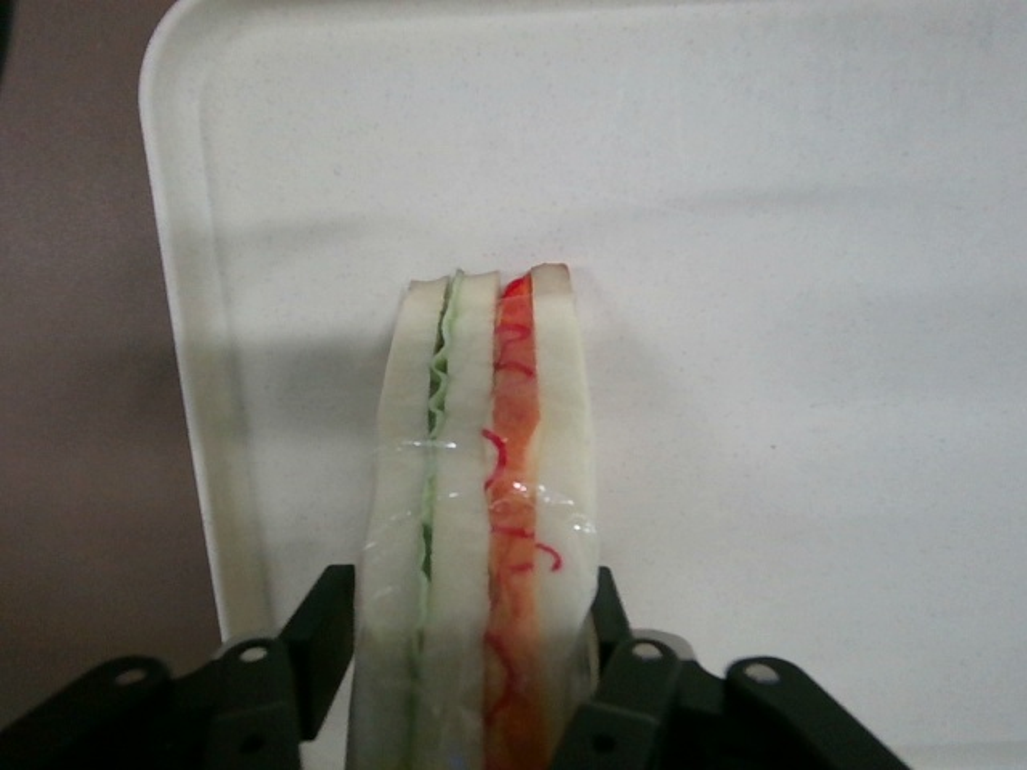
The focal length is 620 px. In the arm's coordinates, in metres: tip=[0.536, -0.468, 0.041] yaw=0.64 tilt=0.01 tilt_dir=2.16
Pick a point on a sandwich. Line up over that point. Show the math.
Sandwich: pixel (482, 530)
Where the gripper would land: (471, 592)
Gap right in the image ≈ 0.005 m
Gap up in the image ≈ 0.028 m
Image right, in the arm's axes = (cos(yaw), sin(yaw)) = (cos(0.64), sin(0.64)) = (0.802, 0.597)
Image up, in the arm's axes = (-sin(yaw), cos(yaw)) = (-0.597, 0.802)
Move = gap right × image right + gap up × image up = 0.005 × (0.802, 0.597) + 0.028 × (-0.597, 0.802) = (-0.013, 0.025) m
Goal = tip + move = (0.536, -0.468) + (-0.013, 0.025) = (0.523, -0.443) m
Distance to move = √((-0.013)² + 0.025²) = 0.028 m
Lined up before moving (within 0.02 m)? 0.028 ≥ 0.02, so no
